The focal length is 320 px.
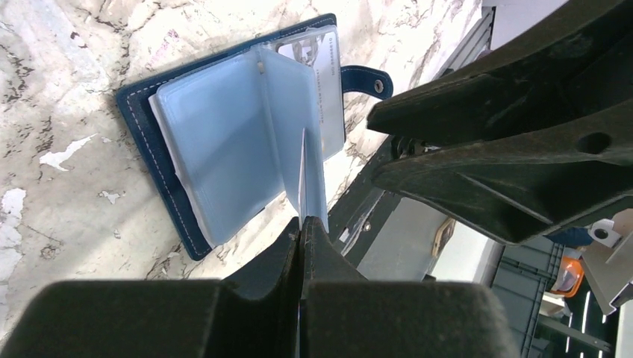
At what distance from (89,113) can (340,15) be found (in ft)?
0.60

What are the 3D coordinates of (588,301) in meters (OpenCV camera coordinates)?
(1.991, 0.878, 2.371)

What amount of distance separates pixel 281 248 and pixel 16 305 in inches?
4.39

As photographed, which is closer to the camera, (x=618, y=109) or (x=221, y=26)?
(x=618, y=109)

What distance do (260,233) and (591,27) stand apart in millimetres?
210

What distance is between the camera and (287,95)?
16.8cm

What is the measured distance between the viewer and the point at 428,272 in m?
0.81

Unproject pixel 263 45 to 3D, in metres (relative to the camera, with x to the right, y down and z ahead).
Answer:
(-0.031, -0.076, 0.179)

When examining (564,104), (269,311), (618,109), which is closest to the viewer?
(269,311)

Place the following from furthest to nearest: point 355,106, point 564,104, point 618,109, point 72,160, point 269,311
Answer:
point 355,106
point 564,104
point 72,160
point 618,109
point 269,311

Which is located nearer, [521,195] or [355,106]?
[521,195]

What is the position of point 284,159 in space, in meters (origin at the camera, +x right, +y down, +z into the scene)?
(-0.022, -0.015, 0.203)

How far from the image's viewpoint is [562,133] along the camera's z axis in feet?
0.38

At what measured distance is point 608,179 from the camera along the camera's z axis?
0.12 m

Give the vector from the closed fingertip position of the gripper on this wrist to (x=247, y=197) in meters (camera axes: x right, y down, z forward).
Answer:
(-0.037, -0.010, 0.049)

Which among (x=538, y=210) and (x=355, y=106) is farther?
(x=355, y=106)

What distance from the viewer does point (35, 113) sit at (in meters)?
0.11

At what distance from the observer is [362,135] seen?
1.052ft

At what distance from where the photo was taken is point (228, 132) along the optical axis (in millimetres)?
172

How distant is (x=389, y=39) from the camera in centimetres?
31.1

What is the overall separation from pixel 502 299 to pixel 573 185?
2.42 metres

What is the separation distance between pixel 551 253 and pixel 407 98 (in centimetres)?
267.0

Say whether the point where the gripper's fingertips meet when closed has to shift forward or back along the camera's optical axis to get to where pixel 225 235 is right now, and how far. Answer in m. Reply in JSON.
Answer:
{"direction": "forward", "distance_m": 0.040}

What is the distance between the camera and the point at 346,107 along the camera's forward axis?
0.28 m

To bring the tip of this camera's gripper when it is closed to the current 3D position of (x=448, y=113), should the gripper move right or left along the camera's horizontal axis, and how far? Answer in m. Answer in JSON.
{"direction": "right", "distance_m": 0.073}

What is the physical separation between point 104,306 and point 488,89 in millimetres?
166

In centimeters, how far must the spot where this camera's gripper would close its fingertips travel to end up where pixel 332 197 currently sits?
16.1
